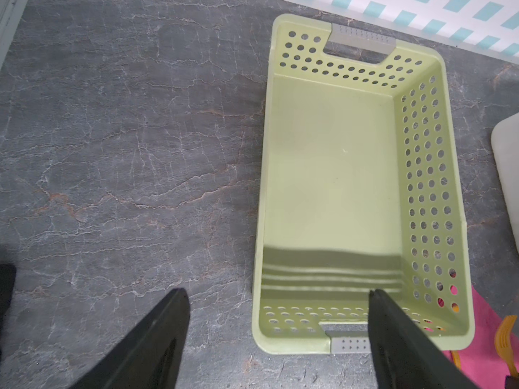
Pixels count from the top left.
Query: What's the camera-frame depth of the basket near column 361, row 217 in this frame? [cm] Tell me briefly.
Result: Approximately 30.9 centimetres.
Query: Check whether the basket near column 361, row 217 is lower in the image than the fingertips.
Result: No.
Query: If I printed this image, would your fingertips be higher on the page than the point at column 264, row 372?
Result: Yes.
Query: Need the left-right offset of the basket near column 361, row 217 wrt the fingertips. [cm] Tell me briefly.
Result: 11.2 centimetres to the right, approximately.
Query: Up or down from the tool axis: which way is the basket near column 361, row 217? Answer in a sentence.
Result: You'd move down.
